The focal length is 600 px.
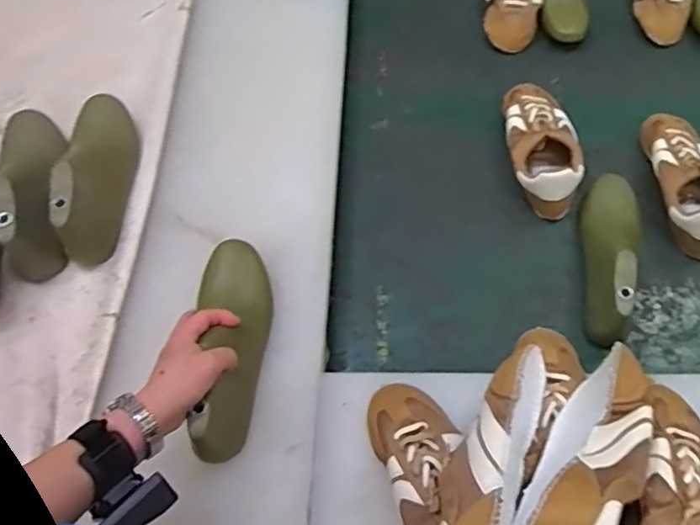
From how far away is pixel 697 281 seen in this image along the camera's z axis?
2.382 feet

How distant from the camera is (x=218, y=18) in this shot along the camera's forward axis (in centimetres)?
91.5

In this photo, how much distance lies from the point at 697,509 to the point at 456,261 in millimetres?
402

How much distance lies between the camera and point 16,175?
73.7cm

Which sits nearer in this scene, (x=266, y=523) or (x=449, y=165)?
(x=266, y=523)

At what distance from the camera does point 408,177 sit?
0.814 metres

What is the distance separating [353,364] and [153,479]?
25.4cm

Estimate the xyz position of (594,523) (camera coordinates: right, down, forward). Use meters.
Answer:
(0.176, 0.188, 0.415)

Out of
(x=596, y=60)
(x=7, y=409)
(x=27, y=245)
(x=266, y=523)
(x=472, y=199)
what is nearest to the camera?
(x=266, y=523)

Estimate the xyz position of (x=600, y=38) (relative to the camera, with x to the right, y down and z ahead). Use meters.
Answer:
(0.409, -0.367, 0.936)

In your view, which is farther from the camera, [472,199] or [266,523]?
[472,199]

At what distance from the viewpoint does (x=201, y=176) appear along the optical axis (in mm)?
765

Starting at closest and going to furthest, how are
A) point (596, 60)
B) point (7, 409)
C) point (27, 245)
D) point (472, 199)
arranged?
point (7, 409) → point (27, 245) → point (472, 199) → point (596, 60)

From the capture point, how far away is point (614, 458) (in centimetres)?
45.9

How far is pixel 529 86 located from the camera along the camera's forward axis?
86.8 centimetres

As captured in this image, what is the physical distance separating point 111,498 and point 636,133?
0.788 metres

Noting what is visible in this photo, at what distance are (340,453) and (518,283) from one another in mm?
311

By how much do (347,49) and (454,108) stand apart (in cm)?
19.8

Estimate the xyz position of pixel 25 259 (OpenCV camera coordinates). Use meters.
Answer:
(-0.364, -0.004, 0.727)

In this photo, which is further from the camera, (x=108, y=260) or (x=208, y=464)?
(x=108, y=260)

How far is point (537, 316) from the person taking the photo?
28.44 inches

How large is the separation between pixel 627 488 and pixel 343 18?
802mm

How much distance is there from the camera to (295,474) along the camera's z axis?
0.602 meters
